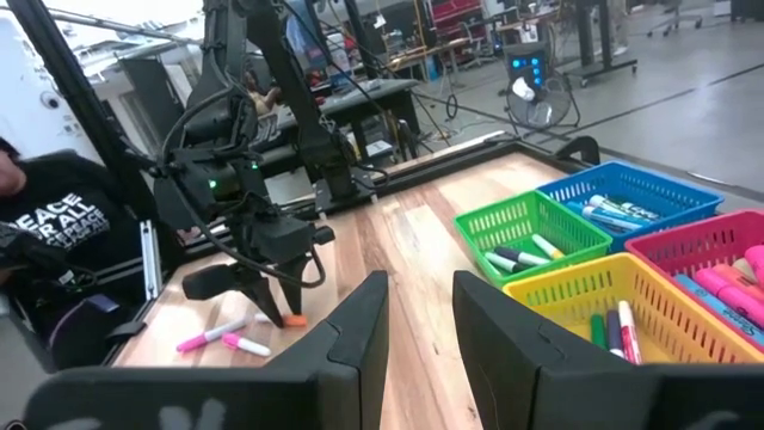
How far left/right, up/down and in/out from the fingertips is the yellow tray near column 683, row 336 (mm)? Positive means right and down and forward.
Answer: [202, 119, 129]
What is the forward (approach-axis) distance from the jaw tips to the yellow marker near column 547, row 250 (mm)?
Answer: 302
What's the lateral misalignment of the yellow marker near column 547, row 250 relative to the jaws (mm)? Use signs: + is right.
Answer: 176
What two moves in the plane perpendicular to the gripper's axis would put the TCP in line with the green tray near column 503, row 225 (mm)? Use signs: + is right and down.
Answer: [139, 124]
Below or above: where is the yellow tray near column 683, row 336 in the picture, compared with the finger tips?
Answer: below
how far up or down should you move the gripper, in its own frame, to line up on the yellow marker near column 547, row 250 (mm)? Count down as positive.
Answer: 134
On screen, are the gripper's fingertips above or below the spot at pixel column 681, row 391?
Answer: above
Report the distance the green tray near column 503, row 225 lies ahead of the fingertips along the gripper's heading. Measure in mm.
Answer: 354
